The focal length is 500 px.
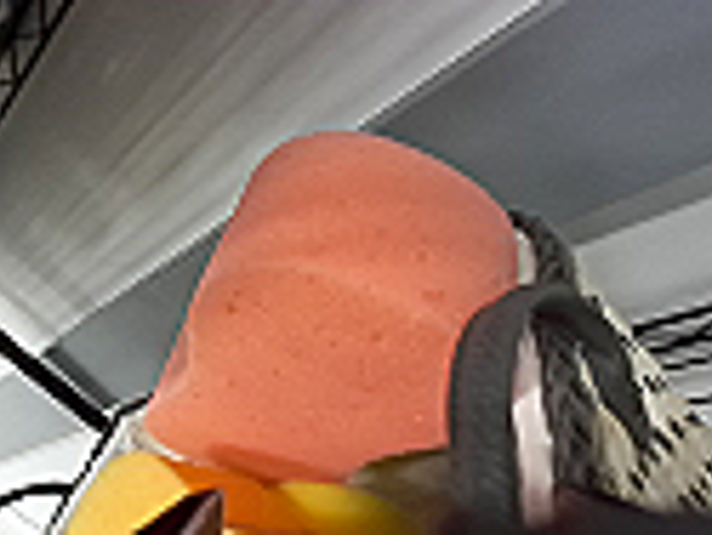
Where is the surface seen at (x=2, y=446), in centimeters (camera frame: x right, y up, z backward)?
(-71.1, -36.3, -92.2)

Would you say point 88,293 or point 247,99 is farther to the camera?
point 88,293

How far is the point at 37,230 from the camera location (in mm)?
558

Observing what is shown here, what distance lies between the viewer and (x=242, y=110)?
39.1 centimetres

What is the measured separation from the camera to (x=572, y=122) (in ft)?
0.99

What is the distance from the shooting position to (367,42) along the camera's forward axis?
1.095 ft

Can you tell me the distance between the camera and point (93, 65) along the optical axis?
0.41m

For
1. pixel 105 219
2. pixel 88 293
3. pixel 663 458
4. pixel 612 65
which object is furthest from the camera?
pixel 88 293

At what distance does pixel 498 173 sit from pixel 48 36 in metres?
0.34

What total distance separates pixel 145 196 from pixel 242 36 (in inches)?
8.02

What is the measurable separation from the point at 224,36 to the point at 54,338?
0.54 metres

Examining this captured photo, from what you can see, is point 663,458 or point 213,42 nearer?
point 663,458

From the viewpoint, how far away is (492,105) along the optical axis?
0.31 metres

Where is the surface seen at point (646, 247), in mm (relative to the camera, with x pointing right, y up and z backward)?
(200, 14, -370)

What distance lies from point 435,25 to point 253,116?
0.499 ft

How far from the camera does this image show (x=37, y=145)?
0.48 meters

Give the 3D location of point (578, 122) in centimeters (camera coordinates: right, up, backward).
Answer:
(12.6, 8.4, -30.2)

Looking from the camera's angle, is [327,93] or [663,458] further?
[327,93]

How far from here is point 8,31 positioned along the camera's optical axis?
0.35m

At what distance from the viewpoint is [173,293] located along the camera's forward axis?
0.49m

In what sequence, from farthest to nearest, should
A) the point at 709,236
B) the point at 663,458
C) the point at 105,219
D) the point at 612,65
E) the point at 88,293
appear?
the point at 88,293 > the point at 105,219 > the point at 709,236 > the point at 612,65 > the point at 663,458

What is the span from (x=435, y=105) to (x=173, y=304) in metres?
0.34
